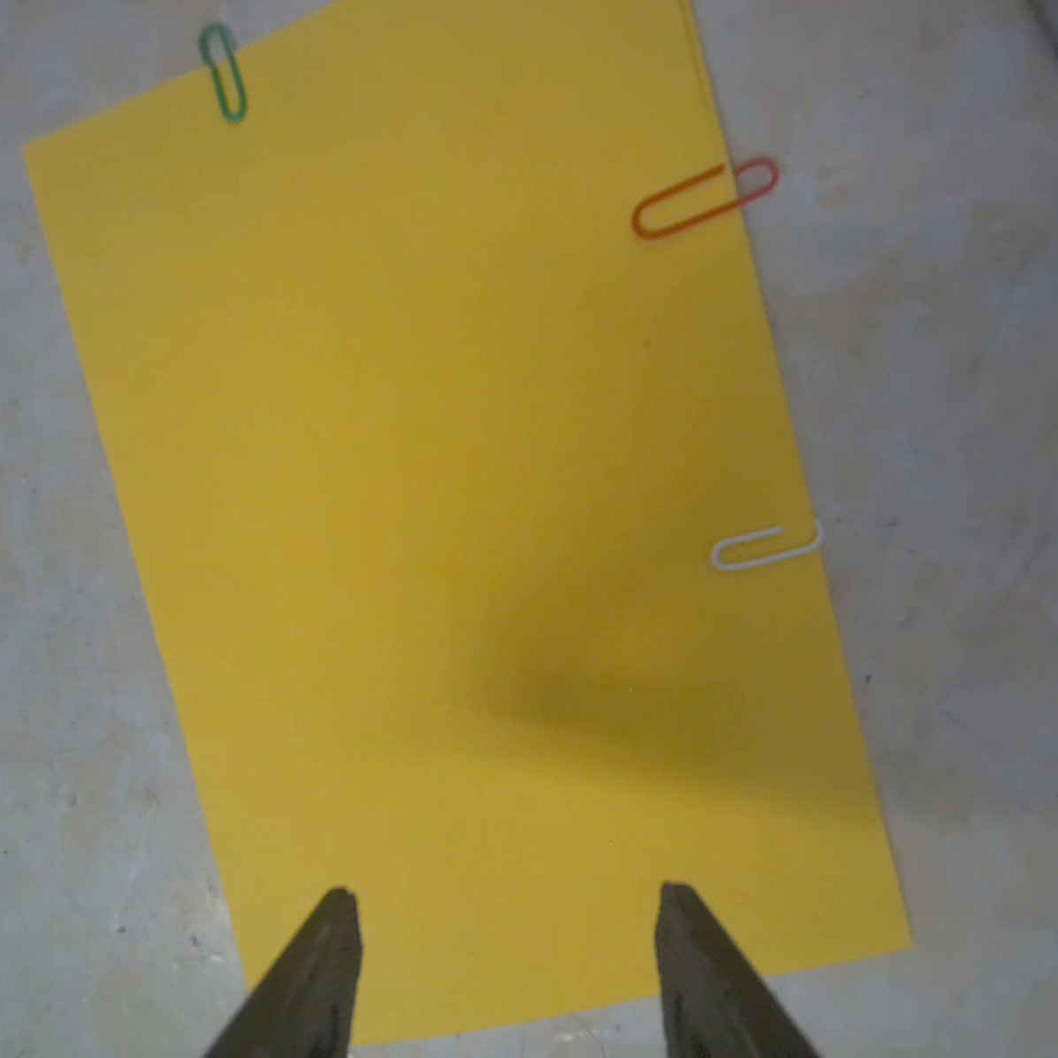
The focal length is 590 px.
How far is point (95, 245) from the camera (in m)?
0.137
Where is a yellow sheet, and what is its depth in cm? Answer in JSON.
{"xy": [443, 409], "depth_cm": 12.7}
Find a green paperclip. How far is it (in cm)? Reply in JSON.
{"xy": [219, 34], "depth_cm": 12.9}
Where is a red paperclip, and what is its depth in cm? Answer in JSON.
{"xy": [761, 163], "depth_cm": 11.5}
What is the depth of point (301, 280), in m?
0.130
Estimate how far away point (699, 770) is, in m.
0.123
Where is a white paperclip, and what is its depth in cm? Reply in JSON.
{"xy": [731, 567], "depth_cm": 12.0}
